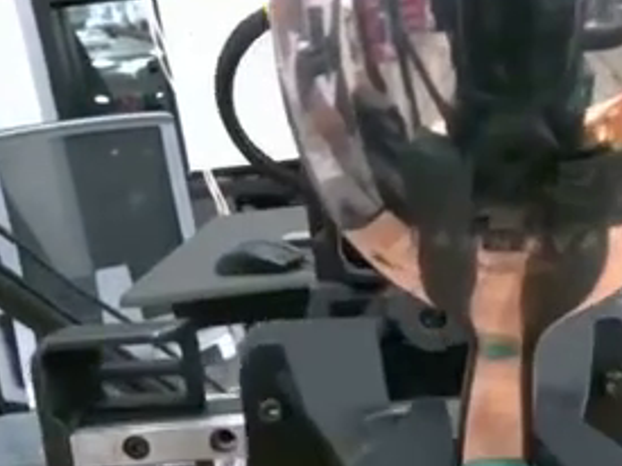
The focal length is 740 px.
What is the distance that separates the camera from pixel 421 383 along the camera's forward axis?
17.5 centimetres

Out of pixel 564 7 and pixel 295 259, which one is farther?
pixel 295 259

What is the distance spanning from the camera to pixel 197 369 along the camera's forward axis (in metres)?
0.188

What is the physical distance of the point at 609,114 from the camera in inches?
3.03

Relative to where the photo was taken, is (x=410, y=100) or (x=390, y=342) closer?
(x=410, y=100)

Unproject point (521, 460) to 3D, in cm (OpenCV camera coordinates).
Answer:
(2.6, 2.8, 8.5)

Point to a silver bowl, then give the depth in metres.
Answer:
(514, 98), 0.077 metres

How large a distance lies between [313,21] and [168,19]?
3.226 m

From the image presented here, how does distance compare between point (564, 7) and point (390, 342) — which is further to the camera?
point (390, 342)

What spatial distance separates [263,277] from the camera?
95.4 centimetres

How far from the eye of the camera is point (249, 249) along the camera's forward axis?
3.269ft

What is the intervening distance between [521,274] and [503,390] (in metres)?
0.015

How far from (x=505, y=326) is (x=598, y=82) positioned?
0.030 metres

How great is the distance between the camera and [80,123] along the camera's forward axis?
1892 millimetres

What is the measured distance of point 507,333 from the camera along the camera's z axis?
0.086m

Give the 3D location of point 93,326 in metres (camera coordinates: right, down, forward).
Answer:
(-0.052, 0.023, 0.187)

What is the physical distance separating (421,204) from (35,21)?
372.8 centimetres

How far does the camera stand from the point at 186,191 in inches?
77.18
